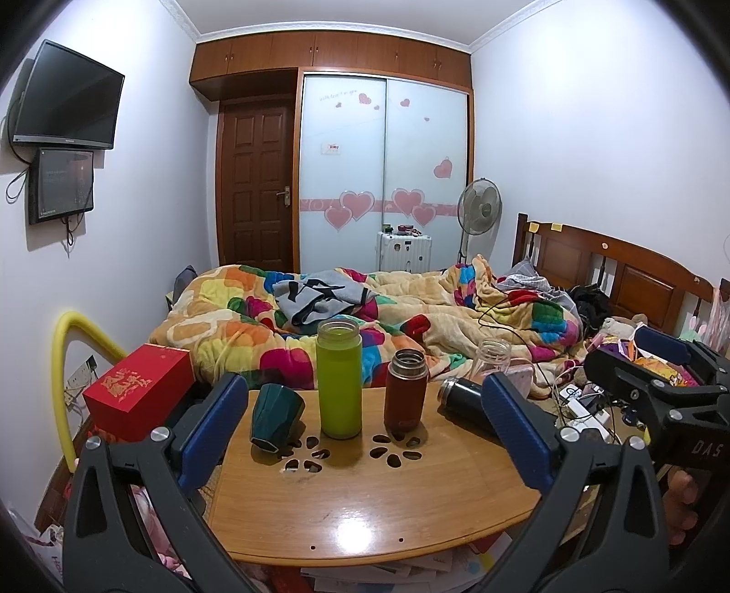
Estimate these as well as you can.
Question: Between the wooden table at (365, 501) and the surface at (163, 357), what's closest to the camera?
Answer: the wooden table at (365, 501)

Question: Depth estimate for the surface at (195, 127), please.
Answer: roughly 1.93 meters

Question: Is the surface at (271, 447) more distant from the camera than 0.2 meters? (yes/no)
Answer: yes

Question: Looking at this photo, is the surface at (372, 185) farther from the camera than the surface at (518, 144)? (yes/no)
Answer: yes

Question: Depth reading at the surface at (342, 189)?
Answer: roughly 2.23 meters

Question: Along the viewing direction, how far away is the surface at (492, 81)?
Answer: roughly 1.70 meters

